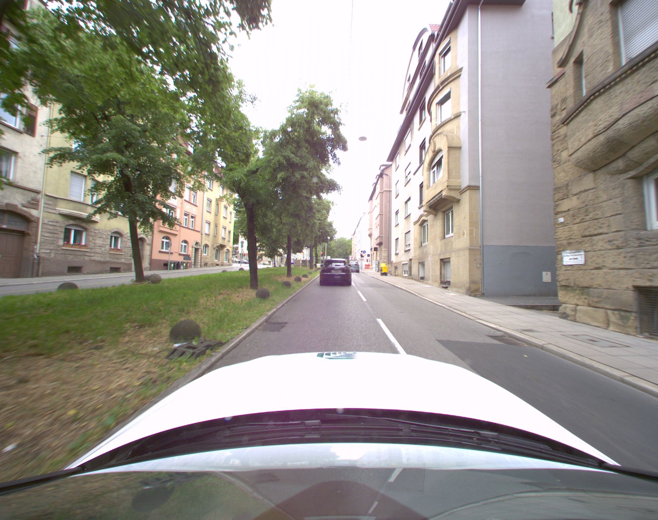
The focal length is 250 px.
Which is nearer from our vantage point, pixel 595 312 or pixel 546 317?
pixel 595 312

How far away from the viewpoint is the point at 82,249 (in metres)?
17.7

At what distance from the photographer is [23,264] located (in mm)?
14758

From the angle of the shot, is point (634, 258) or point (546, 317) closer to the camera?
point (634, 258)

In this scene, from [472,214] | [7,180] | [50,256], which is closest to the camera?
[7,180]

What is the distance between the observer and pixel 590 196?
628cm

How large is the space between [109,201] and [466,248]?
50.6 feet

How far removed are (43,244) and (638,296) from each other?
88.0ft

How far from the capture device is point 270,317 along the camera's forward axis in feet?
21.7

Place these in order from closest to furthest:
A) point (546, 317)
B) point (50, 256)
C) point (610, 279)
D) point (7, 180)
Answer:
point (7, 180) → point (610, 279) → point (546, 317) → point (50, 256)

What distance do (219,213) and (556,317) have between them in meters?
38.8

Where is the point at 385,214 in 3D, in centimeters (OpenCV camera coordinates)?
(746, -613, 3508)

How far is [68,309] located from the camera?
5.07 metres

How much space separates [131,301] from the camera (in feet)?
20.3

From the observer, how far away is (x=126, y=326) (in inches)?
169

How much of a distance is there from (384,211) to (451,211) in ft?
68.2

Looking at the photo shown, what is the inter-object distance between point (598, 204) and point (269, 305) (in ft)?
29.9

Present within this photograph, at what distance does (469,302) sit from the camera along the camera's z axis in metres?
9.82

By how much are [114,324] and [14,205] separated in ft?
57.9

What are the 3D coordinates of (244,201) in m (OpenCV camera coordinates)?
(-3.27, -2.07, 9.00)

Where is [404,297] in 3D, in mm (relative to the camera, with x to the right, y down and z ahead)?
(3239, 1755, 11280)

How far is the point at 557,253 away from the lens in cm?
717

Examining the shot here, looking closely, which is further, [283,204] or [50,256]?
[50,256]
